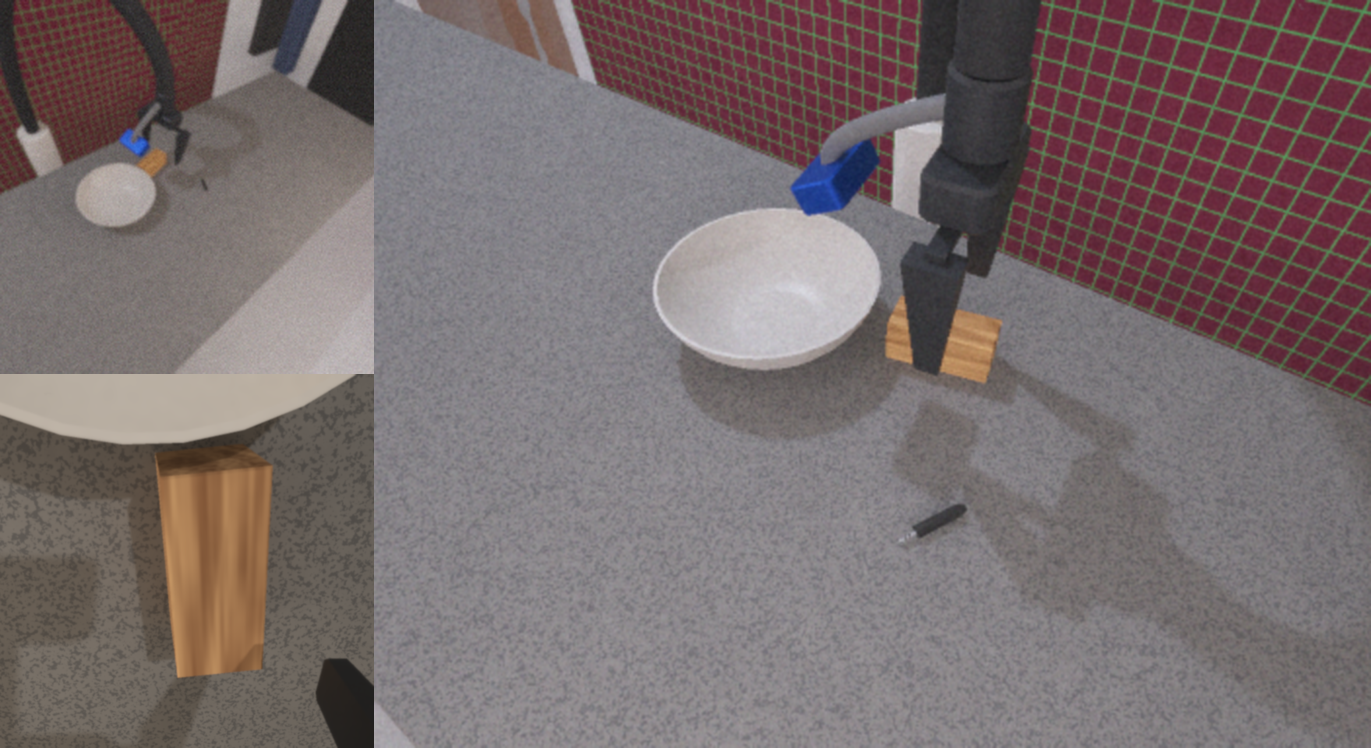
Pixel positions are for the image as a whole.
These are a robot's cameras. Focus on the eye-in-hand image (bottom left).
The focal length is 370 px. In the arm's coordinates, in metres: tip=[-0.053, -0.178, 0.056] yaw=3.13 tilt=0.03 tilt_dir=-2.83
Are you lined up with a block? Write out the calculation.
Block: at (216, 555)
Where the gripper would land: (148, 569)
Gap right in the picture ≈ 0.024 m
Gap up in the picture ≈ 0.028 m
Picture right, in the arm's axes = (cos(yaw), sin(yaw)) = (cos(3.13), sin(3.13)) = (-1.000, 0.012)
Picture up, in the arm's axes = (-sin(yaw), cos(yaw)) = (-0.012, -1.000)
Move = gap right * picture right + gap up * picture up = 0.024 * (-1.000, 0.012) + 0.028 * (-0.012, -1.000) = (-0.024, -0.028) m
Target = tip + move = (-0.053, -0.178) + (-0.024, -0.028) = (-0.077, -0.206) m
Distance to move = sqrt((-0.024)^2 + (-0.028)^2) = 0.037 m
Lined up (within 0.02 m)? 0.037 >= 0.02, so no
